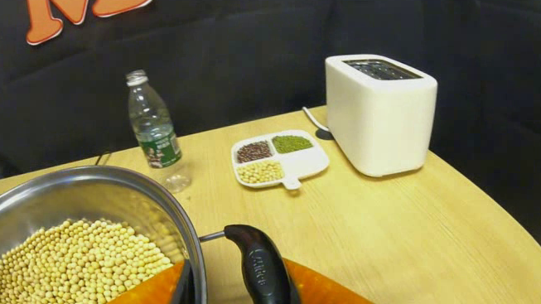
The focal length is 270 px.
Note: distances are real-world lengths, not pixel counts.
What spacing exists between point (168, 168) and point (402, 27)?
76.3 centimetres

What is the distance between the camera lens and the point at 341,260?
0.271m

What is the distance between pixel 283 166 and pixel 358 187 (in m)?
0.127

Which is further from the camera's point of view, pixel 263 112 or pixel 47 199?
pixel 263 112

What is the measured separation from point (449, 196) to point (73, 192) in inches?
18.37

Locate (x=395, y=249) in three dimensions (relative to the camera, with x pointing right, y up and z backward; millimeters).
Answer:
(152, -129, -268)

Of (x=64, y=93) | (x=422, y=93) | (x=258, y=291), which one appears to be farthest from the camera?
(x=64, y=93)

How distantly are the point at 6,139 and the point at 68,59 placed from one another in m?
0.380

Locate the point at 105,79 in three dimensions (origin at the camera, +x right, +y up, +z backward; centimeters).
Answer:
(-40.7, 20.7, -54.7)

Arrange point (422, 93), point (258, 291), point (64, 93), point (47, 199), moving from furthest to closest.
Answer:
point (64, 93) > point (422, 93) > point (47, 199) > point (258, 291)

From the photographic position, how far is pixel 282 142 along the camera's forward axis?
0.506 m

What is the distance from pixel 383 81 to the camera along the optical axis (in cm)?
30.1

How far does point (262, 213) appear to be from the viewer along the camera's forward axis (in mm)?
363

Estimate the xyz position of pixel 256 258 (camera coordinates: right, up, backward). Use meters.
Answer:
(-0.005, -0.058, -0.118)

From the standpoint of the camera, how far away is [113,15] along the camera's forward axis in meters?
0.459

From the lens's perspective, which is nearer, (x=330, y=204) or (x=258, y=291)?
(x=258, y=291)

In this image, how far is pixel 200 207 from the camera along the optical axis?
387mm

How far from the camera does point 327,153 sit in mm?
469

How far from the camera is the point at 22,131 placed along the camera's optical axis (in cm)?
51.2

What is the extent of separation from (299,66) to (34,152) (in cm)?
83.9

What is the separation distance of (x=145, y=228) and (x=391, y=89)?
1.031ft

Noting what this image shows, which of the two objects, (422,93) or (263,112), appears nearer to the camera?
(422,93)

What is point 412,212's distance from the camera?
314 mm
